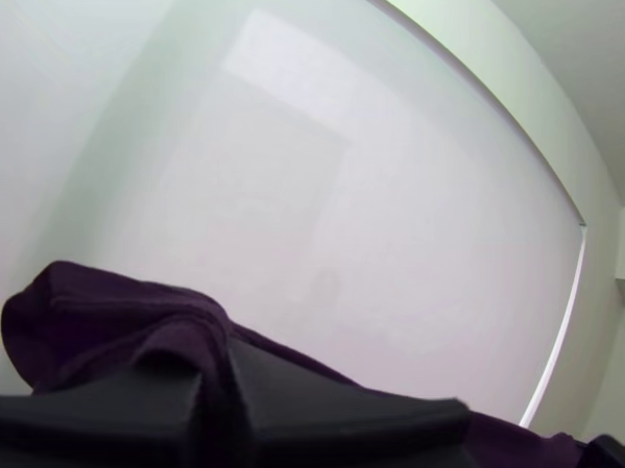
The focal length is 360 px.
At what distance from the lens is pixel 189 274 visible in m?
0.525

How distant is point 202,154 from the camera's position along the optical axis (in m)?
0.538

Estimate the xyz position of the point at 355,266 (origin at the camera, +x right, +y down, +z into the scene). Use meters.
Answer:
(0.078, 0.057, 0.644)

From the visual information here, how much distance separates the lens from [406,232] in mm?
694

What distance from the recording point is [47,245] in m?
0.432

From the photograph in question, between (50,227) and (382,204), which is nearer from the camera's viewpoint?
(50,227)

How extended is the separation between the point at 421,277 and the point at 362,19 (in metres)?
0.551

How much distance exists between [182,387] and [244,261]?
20.13 inches

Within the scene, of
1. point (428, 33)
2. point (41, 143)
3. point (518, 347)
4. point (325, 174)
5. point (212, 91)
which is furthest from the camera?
point (518, 347)

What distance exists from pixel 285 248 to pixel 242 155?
166 millimetres

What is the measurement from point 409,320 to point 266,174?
0.399m

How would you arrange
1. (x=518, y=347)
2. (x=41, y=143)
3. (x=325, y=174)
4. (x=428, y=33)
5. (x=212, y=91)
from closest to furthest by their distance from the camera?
1. (x=41, y=143)
2. (x=212, y=91)
3. (x=325, y=174)
4. (x=428, y=33)
5. (x=518, y=347)

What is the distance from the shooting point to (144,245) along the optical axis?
0.498 m

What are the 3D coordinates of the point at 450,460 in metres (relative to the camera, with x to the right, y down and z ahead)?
(0.022, 0.031, 0.042)

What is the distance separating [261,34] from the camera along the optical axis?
58.5 cm

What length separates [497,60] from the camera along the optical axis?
0.857 metres

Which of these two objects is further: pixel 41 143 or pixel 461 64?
pixel 461 64

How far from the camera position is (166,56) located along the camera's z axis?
1.686 feet

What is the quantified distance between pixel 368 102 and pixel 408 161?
13.8 cm

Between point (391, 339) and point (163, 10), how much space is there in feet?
2.436

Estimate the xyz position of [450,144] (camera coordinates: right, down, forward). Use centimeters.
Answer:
(32.0, -19.9, 75.9)

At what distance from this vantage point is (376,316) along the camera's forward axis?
0.662 metres

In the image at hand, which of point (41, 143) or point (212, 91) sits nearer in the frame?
point (41, 143)
